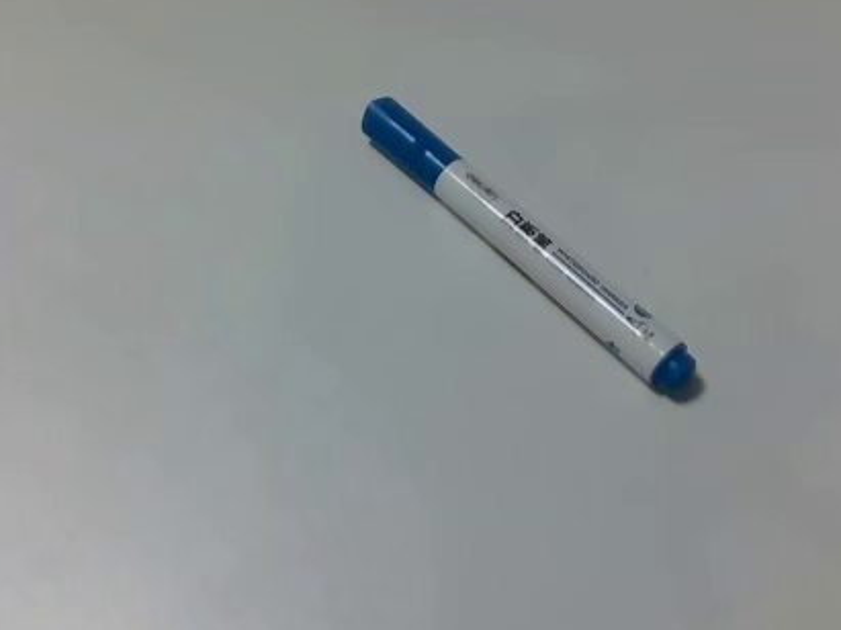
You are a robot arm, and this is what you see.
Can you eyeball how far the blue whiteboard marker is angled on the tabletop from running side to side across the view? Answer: 47°
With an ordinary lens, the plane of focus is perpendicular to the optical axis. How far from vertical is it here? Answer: 60°
